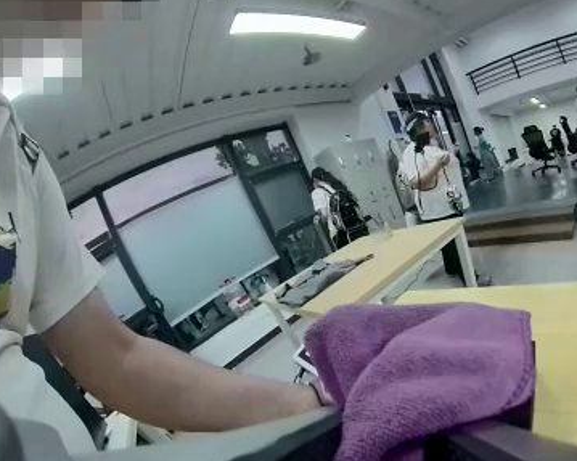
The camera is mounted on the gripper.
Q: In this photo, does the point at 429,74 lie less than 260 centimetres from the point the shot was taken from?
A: No.
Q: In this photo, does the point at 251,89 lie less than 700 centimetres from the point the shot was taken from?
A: Yes.
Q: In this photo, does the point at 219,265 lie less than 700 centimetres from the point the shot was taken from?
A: Yes.
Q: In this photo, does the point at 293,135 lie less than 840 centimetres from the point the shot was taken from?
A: Yes.
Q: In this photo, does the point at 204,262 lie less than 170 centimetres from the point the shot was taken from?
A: No.
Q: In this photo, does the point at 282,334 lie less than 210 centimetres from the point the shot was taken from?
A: No.
